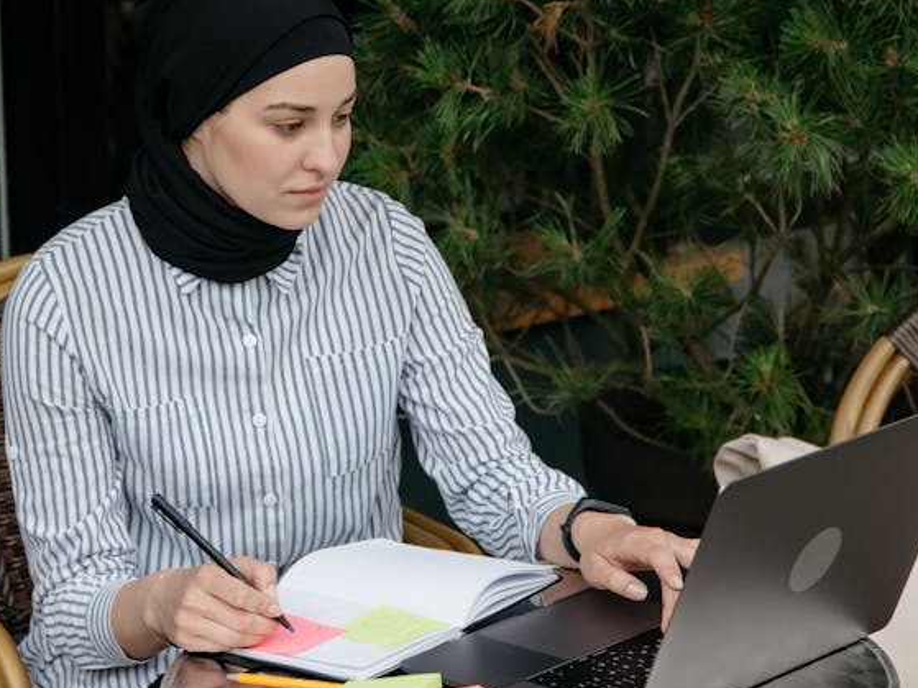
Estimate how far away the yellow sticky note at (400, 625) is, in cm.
198.6
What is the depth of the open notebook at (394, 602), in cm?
204.7
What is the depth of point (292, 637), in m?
1.962
